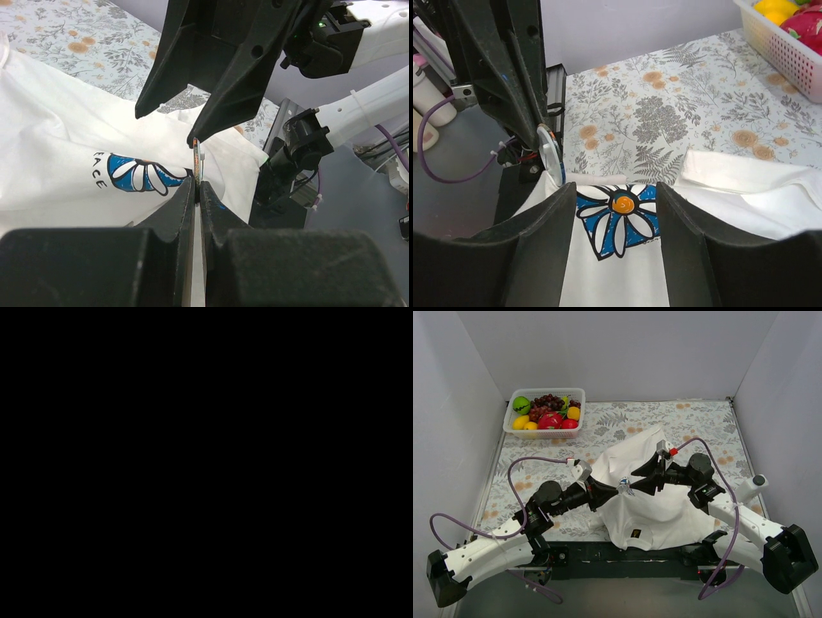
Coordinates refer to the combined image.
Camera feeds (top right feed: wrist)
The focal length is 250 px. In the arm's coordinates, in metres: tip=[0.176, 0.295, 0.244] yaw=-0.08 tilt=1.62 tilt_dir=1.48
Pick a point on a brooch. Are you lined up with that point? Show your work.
Brooch: pixel (551, 155)
Where the gripper would land if lowered vertically: (630, 226)
Gap right in the picture ≈ -0.039 m
Gap up in the picture ≈ 0.021 m
Picture right, in the arm's axes = (cos(yaw), sin(yaw)) = (cos(-0.08), sin(-0.08)) = (0.997, -0.080)
Picture up, in the arm's axes = (-sin(yaw), cos(yaw)) = (0.080, 0.997)
Move = gap right * picture right + gap up * picture up = -0.039 * (0.997, -0.080) + 0.021 * (0.080, 0.997) = (-0.037, 0.024) m
New position = tip + move = (0.176, 0.295) + (-0.037, 0.024) = (0.139, 0.319) m
Distance to move = sqrt((-0.037)^2 + 0.024^2) = 0.044 m
Lined up (within 0.02 m)? 0.044 >= 0.02, so no
